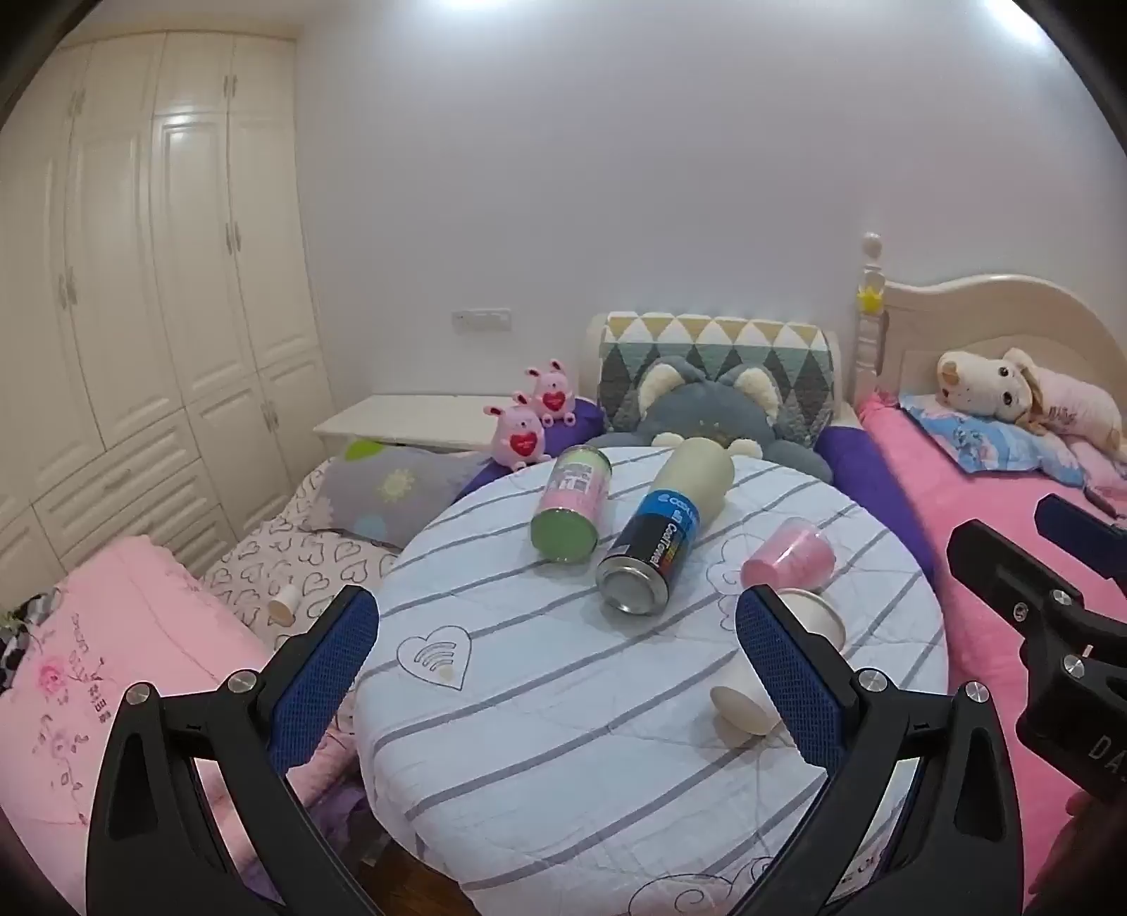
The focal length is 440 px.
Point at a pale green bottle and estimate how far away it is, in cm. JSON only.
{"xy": [694, 469], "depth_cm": 43.4}
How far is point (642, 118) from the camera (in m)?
0.958
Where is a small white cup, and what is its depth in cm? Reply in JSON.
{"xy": [284, 604], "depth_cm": 87.3}
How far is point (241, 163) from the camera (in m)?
1.142
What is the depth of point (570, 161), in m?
1.103
